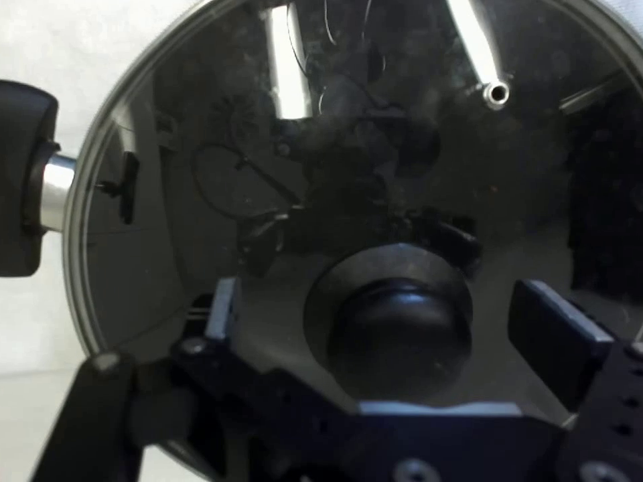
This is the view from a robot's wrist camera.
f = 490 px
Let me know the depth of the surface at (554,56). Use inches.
6.8 in.
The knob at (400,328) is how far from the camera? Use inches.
6.0 in.
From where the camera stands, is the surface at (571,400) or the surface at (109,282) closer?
The surface at (571,400).
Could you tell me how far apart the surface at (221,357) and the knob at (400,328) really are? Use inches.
2.4 in.
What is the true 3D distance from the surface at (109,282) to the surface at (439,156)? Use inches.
5.5 in.
